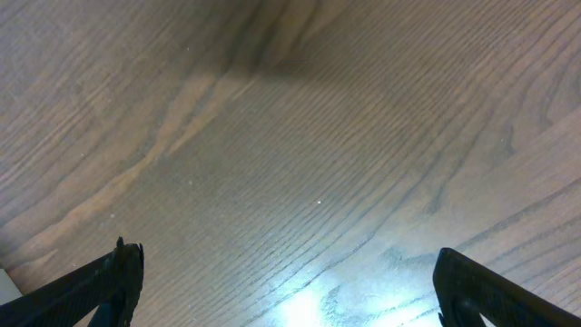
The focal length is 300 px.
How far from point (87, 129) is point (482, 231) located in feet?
1.160

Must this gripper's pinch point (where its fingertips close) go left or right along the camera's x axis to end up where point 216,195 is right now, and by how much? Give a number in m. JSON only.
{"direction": "left", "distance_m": 0.062}

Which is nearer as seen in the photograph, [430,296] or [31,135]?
[430,296]

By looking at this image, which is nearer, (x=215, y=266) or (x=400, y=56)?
(x=400, y=56)

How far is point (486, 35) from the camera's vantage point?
233 millimetres

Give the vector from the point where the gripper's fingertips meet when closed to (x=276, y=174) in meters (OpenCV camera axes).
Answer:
(-0.010, -0.024, 0.158)

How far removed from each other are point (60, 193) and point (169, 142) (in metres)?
0.116

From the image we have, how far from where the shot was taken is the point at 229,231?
0.258 metres

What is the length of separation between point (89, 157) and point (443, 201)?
31.2cm

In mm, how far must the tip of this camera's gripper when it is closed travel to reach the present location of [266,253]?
169

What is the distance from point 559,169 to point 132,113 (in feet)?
1.181

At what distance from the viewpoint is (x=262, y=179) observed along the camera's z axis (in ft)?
0.832

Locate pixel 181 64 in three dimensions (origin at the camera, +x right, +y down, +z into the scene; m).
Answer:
(-0.093, -0.085, 0.255)

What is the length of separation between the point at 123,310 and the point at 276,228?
6.88 inches

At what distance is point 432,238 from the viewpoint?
24.4cm

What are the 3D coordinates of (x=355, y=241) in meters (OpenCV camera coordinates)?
(0.057, 0.067, 0.249)

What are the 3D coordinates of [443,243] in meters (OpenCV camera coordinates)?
(0.130, 0.068, 0.244)

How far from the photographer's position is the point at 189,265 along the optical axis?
0.263 meters

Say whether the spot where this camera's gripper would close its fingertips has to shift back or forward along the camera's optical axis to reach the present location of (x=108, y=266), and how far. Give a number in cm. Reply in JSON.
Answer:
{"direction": "back", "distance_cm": 1.7}

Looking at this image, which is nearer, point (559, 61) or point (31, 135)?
point (559, 61)

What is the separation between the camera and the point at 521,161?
0.236 metres

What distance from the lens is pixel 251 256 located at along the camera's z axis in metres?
0.257

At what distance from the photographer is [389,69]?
24.1 cm

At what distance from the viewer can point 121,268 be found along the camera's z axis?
0.083 meters

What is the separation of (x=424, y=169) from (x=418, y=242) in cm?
6.1
